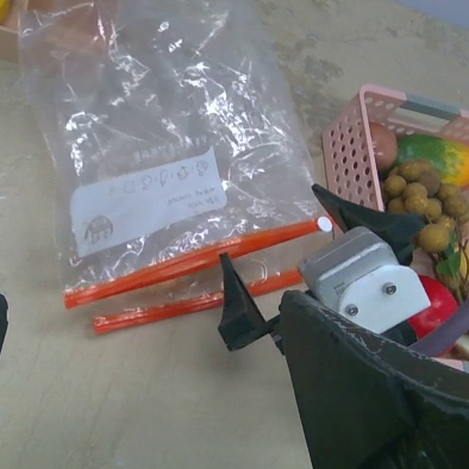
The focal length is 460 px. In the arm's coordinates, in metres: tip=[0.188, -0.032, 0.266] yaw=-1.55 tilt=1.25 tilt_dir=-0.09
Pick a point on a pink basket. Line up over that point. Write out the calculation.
Pink basket: pixel (348, 152)
Spot straight below the gripper: (53, 372)
Error right in the image ≈ 0.284 m
Error up in the image ≈ 0.229 m
Image right, in the arm's axes = (cos(yaw), sin(yaw)) = (cos(-1.55), sin(-1.55)) = (0.021, -1.000)
Image up, in the arm's axes = (-sin(yaw), cos(yaw)) = (1.000, 0.021)
Move = error right * image right + error up * image up = 0.284 * (0.021, -1.000) + 0.229 * (1.000, 0.021) = (0.235, -0.279) m
Target = tip + move = (0.188, -0.032) + (0.235, -0.279) = (0.423, -0.311) m
Length of the move = sqrt(0.235^2 + (-0.279)^2) = 0.365 m
Lined up already (within 0.02 m)? 0.365 >= 0.02, so no
